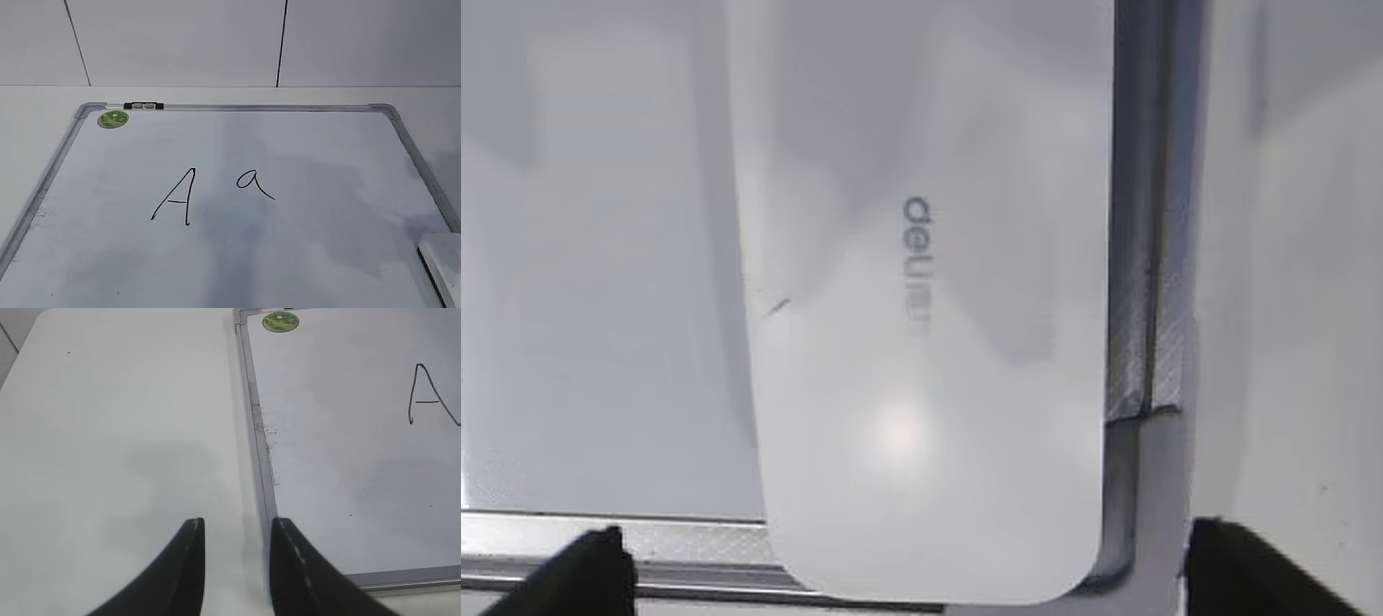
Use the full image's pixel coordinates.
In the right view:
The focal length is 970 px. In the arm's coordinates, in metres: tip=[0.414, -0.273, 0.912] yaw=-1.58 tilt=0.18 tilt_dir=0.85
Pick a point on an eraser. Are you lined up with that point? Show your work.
Eraser: pixel (917, 240)
Spot straight below the gripper: (940, 434)
Error right in the image ≈ -0.004 m
Error up in the image ≈ 0.034 m
Image right, in the arm's axes = (cos(yaw), sin(yaw)) = (cos(-1.58), sin(-1.58)) = (-0.009, -1.000)
Image up, in the arm's axes = (-sin(yaw), cos(yaw)) = (1.000, -0.009)
Move = error right × image right + error up × image up = -0.004 × (-0.009, -1.000) + 0.034 × (1.000, -0.009) = (0.034, 0.004) m
Goal = tip + move = (0.414, -0.273) + (0.034, 0.004) = (0.448, -0.269) m
Length of the move = √(0.034² + 0.004²) = 0.034 m
Lined up (within 0.02 m)? 0.034 ≥ 0.02, so no
